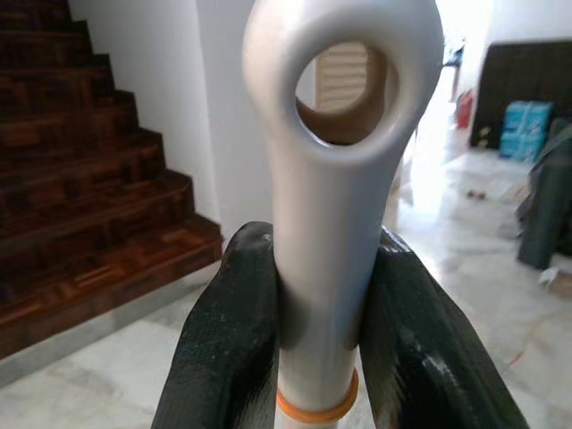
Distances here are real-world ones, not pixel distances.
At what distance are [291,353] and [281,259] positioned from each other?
24mm

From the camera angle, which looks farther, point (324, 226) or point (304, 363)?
point (304, 363)

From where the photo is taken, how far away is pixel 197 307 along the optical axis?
7.4 cm

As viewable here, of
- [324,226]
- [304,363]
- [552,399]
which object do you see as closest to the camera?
[324,226]

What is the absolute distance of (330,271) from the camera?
0.217 feet

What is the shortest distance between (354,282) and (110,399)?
1.08 metres

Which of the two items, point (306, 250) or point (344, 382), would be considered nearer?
point (306, 250)

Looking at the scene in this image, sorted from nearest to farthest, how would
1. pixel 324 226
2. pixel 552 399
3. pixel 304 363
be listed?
pixel 324 226, pixel 304 363, pixel 552 399

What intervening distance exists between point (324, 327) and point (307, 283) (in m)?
0.01

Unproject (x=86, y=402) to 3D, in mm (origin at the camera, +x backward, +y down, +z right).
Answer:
(-916, 480, -518)

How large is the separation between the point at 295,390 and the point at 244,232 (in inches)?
1.58

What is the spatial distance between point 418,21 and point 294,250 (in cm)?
4.7

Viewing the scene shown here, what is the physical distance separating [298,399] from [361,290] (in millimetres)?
38

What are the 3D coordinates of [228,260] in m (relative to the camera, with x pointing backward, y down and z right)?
(-0.083, 0.011, -0.014)

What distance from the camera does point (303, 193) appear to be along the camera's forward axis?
0.06 m

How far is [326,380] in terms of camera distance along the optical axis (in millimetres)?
89

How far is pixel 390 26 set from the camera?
0.07m

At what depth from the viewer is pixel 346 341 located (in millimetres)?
83

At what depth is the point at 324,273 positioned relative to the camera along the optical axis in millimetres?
67

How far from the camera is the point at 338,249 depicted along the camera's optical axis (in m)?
0.06

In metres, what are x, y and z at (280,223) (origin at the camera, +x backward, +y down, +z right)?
(-0.068, 0.002, -0.002)

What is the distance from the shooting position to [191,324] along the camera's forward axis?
68 millimetres

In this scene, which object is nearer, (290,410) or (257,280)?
(257,280)
